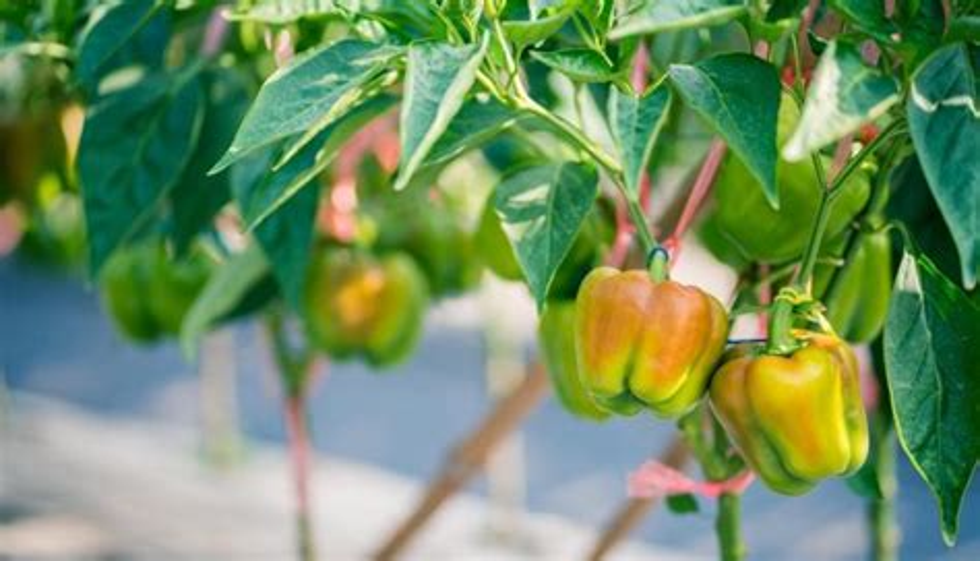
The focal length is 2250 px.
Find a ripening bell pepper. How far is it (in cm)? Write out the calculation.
Location: (794, 410)
Endpoints: (728, 359), (859, 466)
Apparent span = √((859 − 728)² + (466 − 359)²) = 169 px
True span ≈ 8.2 cm
Distance from the camera = focal length × true span / apparent span = 2250 × 8.2 / 169 = 109.2 cm
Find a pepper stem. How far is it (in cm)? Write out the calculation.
Location: (780, 326)
Endpoints: (780, 352), (782, 294)
Apparent span = √((782 − 780)² + (352 − 294)²) = 58 px
True span ≈ 2.8 cm
Distance from the camera = focal length × true span / apparent span = 2250 × 2.8 / 58 = 108.6 cm
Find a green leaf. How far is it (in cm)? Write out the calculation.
Location: (135, 156)
Endpoints: (92, 272), (178, 75)
Apparent span = √((178 − 92)² + (272 − 75)²) = 215 px
True span ≈ 12.4 cm
Distance from the camera = focal length × true span / apparent span = 2250 × 12.4 / 215 = 129.8 cm
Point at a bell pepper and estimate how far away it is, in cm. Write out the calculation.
Location: (768, 224)
Endpoints: (701, 239), (869, 168)
Apparent span = √((869 − 701)² + (239 − 168)²) = 182 px
True span ≈ 9.8 cm
Distance from the camera = focal length × true span / apparent span = 2250 × 9.8 / 182 = 121.2 cm
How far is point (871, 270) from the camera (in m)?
1.257
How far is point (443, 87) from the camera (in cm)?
96.5
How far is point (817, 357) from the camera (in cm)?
108.3
